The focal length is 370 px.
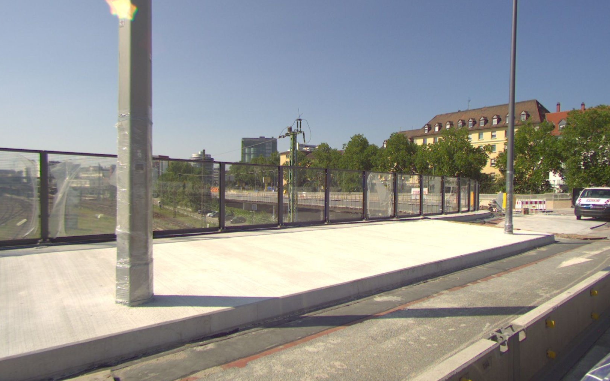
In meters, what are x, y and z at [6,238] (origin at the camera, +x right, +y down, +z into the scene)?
(-5.76, 0.90, 7.11)

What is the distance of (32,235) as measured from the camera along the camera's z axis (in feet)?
24.1

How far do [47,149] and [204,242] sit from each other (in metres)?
3.62

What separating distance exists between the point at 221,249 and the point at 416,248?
14.1 ft

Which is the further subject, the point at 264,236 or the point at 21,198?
the point at 264,236

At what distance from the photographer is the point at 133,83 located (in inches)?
164

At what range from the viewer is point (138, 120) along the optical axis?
4205 mm

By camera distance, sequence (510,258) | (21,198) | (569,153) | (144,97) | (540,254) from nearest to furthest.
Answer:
(144,97) < (21,198) < (510,258) < (540,254) < (569,153)

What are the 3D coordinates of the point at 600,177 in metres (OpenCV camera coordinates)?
(47.65, -2.06, 60.93)

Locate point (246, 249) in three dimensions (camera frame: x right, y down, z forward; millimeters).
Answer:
(-1178, 1144, 7480)

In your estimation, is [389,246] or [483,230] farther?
[483,230]

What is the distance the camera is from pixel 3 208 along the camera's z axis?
23.1ft

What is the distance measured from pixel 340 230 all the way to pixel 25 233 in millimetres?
7414

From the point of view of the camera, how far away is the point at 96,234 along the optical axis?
76.0 meters

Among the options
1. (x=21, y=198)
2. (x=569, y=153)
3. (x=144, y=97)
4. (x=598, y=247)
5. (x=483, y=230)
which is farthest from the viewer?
(x=569, y=153)

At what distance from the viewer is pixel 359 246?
8325 mm

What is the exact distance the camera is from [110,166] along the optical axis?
813 cm

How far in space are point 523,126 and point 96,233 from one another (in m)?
90.5

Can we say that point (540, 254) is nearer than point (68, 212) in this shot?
No

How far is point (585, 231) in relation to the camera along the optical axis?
1495 cm

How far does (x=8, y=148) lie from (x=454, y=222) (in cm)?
1339

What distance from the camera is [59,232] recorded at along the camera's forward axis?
7.57 metres

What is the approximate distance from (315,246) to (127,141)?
4837 mm
